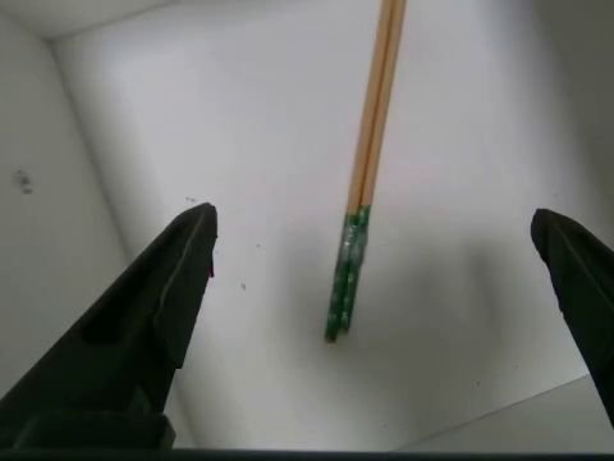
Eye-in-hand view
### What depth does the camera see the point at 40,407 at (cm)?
about 6.6 centimeters

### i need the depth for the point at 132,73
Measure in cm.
about 24.7 centimeters

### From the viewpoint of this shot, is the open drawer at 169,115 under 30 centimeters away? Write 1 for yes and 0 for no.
1

